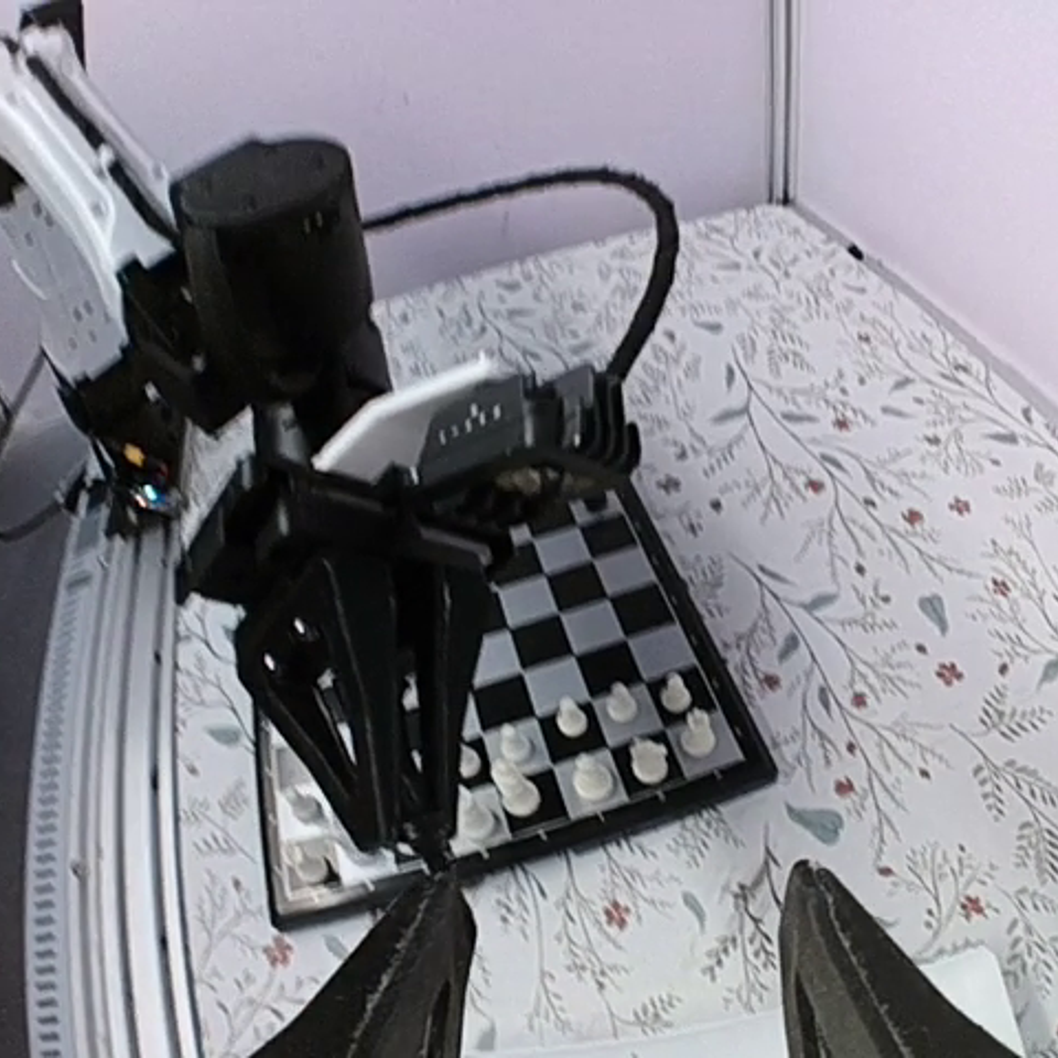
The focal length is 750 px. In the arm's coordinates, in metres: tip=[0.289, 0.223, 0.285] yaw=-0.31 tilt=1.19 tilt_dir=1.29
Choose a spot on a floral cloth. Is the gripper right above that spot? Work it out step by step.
Floral cloth: at (1039, 748)
Where the gripper would land: (668, 1038)
Offset right in the picture ≈ 0.223 m
Offset up in the picture ≈ 0.130 m
Picture right, in the arm's axes = (cos(yaw), sin(yaw)) = (cos(-0.31), sin(-0.31)) = (0.952, -0.305)
Picture up, in the arm's axes = (-sin(yaw), cos(yaw)) = (0.305, 0.952)
Move = offset right × picture right + offset up × picture up = 0.223 × (0.952, -0.305) + 0.130 × (0.305, 0.952) = (0.252, 0.056) m
New position = tip + move = (0.289, 0.223) + (0.252, 0.056) = (0.541, 0.279) m
Distance to move = √(0.252² + 0.056²) = 0.258 m
Lined up (within 0.02 m)? 0.258 ≥ 0.02, so no
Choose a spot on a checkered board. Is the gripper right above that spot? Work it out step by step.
Checkered board: at (594, 611)
Where the gripper would land: (668, 1038)
Offset right in the picture ≈ -0.031 m
Offset up in the picture ≈ 0.244 m
Picture right, in the arm's axes = (cos(yaw), sin(yaw)) = (cos(-0.31), sin(-0.31)) = (0.952, -0.305)
Picture up, in the arm's axes = (-sin(yaw), cos(yaw)) = (0.305, 0.952)
Move = offset right × picture right + offset up × picture up = -0.031 × (0.952, -0.305) + 0.244 × (0.305, 0.952) = (0.045, 0.242) m
New position = tip + move = (0.289, 0.223) + (0.045, 0.242) = (0.334, 0.465) m
Distance to move = √(0.045² + 0.242²) = 0.246 m
Lined up (within 0.02 m)? 0.246 ≥ 0.02, so no
